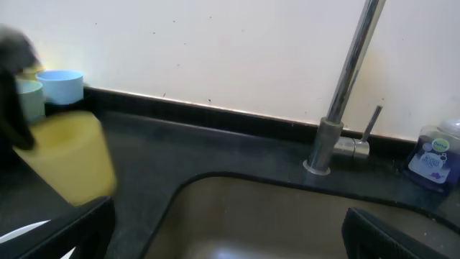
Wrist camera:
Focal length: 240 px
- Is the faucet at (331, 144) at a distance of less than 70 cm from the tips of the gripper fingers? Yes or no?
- yes
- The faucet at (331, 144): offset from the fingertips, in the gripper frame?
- 16.4 cm to the right, then 12.5 cm down, then 26.4 cm forward
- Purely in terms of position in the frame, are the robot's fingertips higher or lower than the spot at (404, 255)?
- higher
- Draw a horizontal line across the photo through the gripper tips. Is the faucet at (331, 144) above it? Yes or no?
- yes
